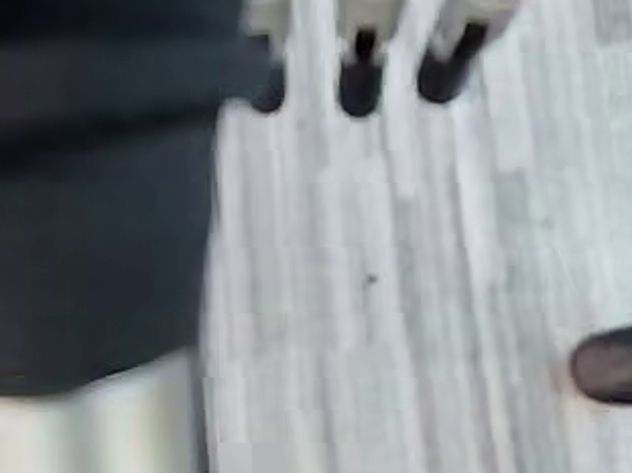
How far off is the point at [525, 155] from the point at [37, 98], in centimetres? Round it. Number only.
59
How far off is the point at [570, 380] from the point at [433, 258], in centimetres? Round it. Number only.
15
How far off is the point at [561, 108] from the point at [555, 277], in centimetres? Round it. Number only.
16
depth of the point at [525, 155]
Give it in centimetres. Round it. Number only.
59
